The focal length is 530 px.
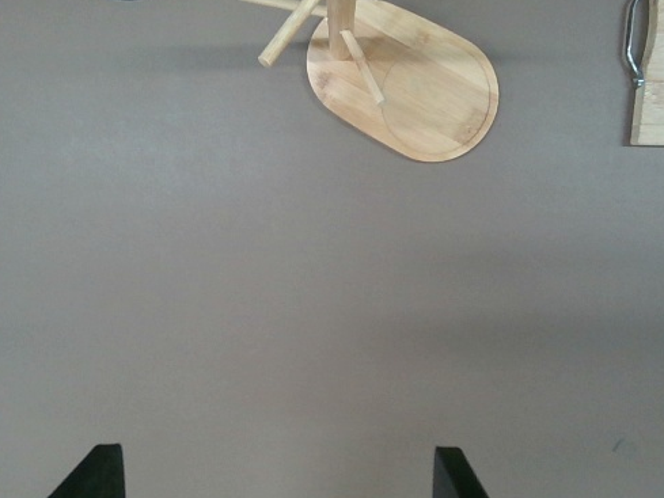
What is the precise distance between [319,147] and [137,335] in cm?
31.5

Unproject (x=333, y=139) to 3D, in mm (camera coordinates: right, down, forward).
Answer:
(1, -124, 604)

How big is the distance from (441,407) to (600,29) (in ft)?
1.511

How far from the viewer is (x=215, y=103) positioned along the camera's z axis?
0.600 m

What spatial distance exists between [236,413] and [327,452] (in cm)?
12.4

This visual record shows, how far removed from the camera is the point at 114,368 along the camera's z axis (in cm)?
63.3

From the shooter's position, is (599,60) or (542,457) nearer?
(599,60)

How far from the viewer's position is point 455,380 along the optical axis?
2.073 ft

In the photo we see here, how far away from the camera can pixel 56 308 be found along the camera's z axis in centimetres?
62.5

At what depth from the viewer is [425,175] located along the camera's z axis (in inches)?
23.94

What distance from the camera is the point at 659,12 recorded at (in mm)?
574

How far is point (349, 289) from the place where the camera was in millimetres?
621

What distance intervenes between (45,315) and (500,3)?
0.638m

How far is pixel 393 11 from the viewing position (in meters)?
0.580

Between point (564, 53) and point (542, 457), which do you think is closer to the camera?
point (564, 53)

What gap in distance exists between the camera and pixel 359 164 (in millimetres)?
607

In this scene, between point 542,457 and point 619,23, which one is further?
point 542,457

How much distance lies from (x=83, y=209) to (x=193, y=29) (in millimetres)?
243

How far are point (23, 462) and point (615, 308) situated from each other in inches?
29.90

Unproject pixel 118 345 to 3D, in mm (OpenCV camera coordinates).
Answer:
(-262, 118, 630)

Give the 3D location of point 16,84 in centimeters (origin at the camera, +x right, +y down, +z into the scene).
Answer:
(-36.3, -18.9, 59.9)
